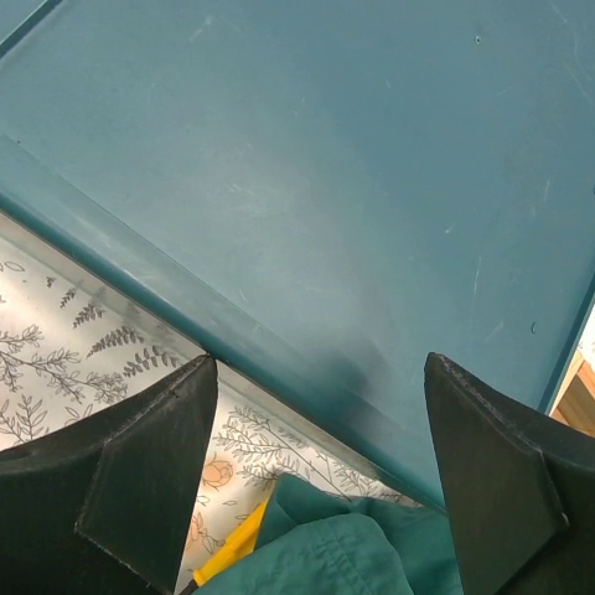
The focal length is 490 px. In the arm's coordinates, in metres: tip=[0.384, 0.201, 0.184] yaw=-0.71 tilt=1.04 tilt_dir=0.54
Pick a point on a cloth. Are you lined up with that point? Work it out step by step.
Cloth: at (337, 546)
Where the gripper would land if it went straight down: (312, 364)
Error right in the image ≈ 0.062 m
Error up in the image ≈ -0.100 m
Image right, in the arm's axes = (cos(yaw), sin(yaw)) = (cos(-0.71), sin(-0.71)) = (0.758, -0.652)
Image up, in the arm's axes = (-sin(yaw), cos(yaw)) = (0.652, 0.758)
Move = error right * image right + error up * image up = 0.062 * (0.758, -0.652) + (-0.100) * (0.652, 0.758) = (-0.018, -0.116) m
New position = tip + move = (0.384, 0.201) + (-0.018, -0.116) = (0.366, 0.085) m
Length of the move = sqrt((-0.018)^2 + (-0.116)^2) = 0.117 m
Lined up (within 0.02 m)? 0.117 >= 0.02, so no
